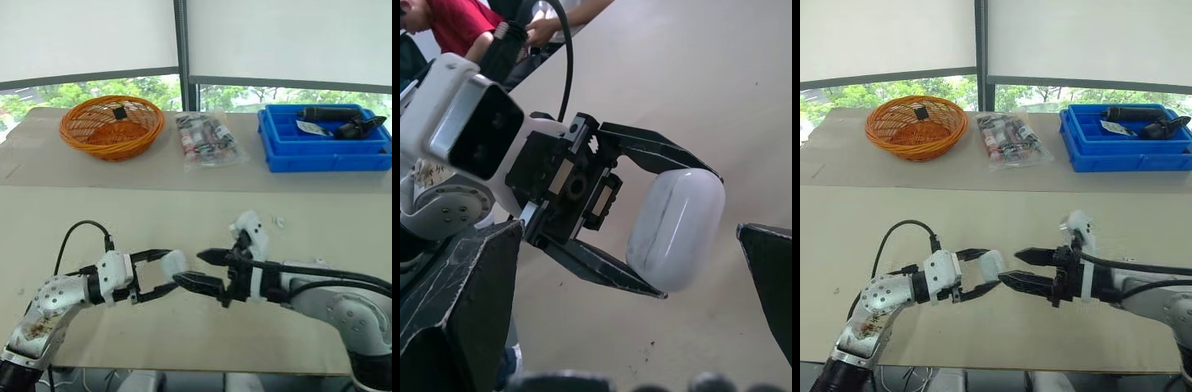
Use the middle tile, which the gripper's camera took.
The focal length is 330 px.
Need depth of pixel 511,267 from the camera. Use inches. 3.5 inches
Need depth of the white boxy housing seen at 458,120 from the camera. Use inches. 5.4 inches
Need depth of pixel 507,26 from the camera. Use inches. 6.1 inches
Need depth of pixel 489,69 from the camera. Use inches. 6.2 inches
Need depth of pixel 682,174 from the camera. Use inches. 5.1 inches
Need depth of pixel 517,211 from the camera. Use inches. 7.7 inches
